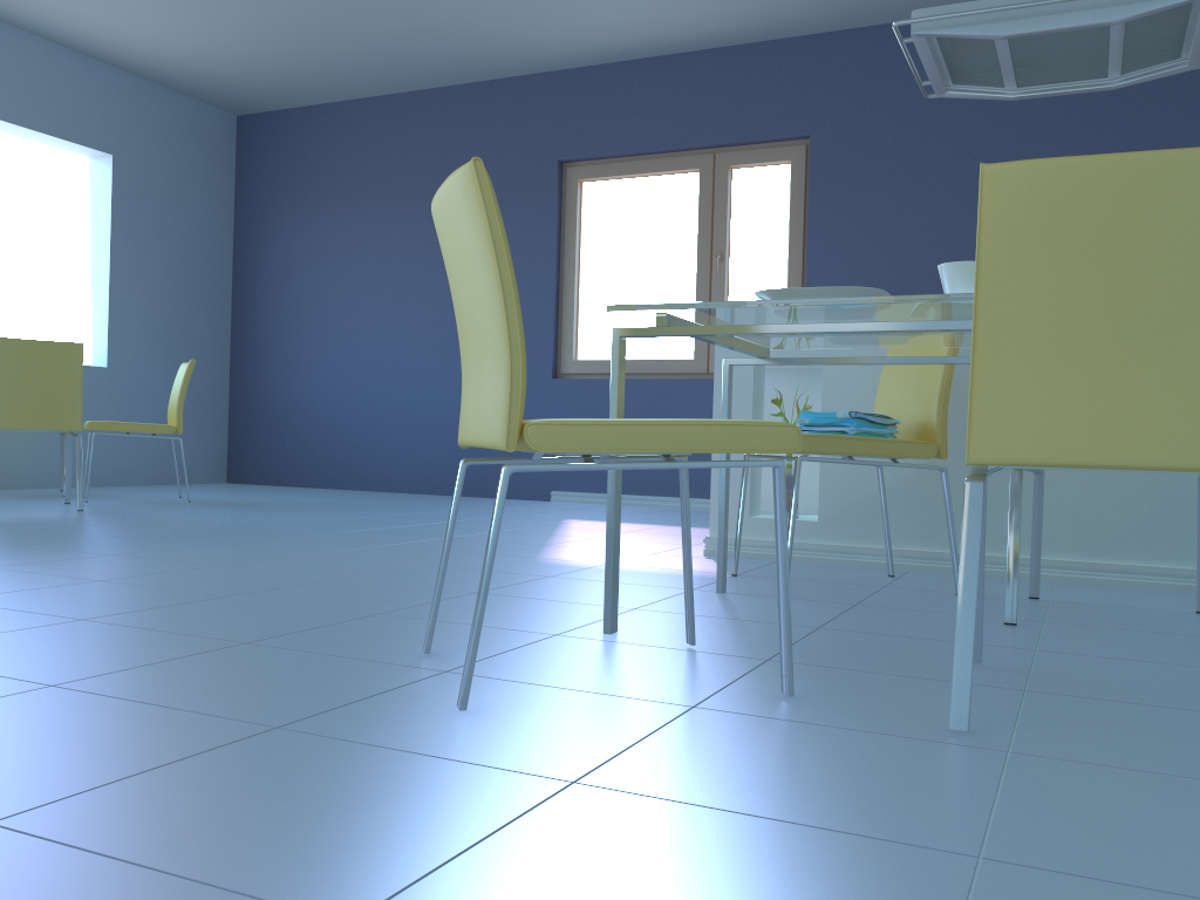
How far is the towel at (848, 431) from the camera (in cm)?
263.4
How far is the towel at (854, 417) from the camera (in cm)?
263.6
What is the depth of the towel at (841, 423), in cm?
263.7
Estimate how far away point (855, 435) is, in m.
2.628
